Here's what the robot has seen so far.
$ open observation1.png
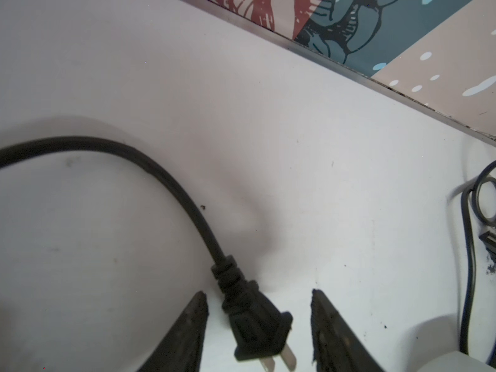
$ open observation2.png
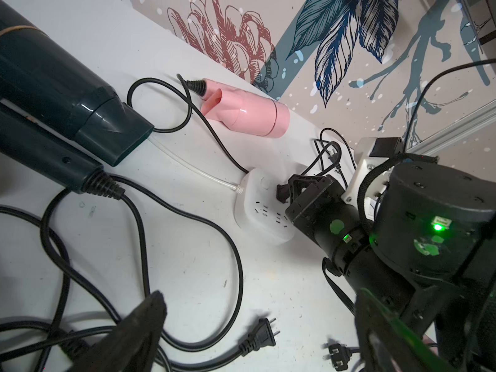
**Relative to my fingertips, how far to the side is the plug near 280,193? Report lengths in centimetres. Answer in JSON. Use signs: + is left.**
{"left_cm": -3.5}

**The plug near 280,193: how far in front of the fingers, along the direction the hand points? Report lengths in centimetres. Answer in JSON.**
{"answer_cm": 22.3}

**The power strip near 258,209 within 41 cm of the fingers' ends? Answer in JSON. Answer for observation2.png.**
{"answer": true}

